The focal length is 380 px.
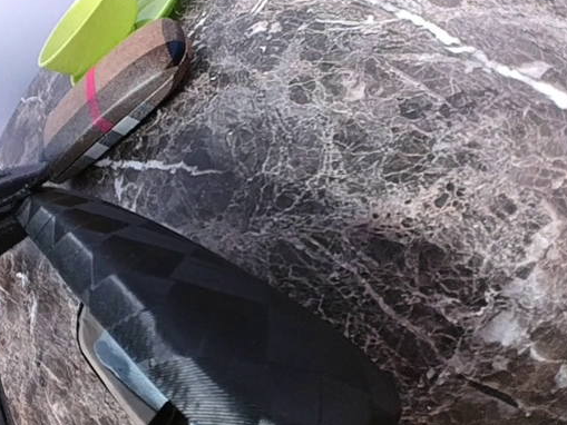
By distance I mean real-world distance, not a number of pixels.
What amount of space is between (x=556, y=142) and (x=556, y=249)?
0.04 meters

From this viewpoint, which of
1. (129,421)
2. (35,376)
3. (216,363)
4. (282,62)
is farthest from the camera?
(35,376)

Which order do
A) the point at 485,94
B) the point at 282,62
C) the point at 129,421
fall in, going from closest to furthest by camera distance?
the point at 485,94
the point at 129,421
the point at 282,62

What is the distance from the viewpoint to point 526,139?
11.3 centimetres

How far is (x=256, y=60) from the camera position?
20.0 centimetres

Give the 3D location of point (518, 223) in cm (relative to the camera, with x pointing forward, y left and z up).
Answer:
(10.6, -7.5, -0.3)

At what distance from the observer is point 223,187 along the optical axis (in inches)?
6.94

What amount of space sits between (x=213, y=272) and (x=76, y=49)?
279 millimetres

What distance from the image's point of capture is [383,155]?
140 millimetres

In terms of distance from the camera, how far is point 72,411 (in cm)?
17.7

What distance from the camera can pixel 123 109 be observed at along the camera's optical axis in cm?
21.8

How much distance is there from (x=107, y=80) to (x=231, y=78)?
0.08 m

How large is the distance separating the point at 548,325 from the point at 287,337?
0.08m

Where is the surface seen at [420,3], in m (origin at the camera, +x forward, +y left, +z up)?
(0.157, -0.066, 0.100)

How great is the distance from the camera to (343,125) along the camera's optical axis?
154 mm

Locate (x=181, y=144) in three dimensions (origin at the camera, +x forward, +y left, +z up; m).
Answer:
(0.207, 0.057, 0.039)

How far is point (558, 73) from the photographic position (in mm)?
112

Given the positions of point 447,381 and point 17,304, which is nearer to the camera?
point 447,381

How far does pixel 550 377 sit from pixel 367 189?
9.0 cm

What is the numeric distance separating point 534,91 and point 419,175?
0.184 feet

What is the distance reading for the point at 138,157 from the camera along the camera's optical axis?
0.23 m

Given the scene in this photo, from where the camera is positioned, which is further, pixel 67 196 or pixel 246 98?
pixel 246 98

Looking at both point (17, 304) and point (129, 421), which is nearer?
point (129, 421)
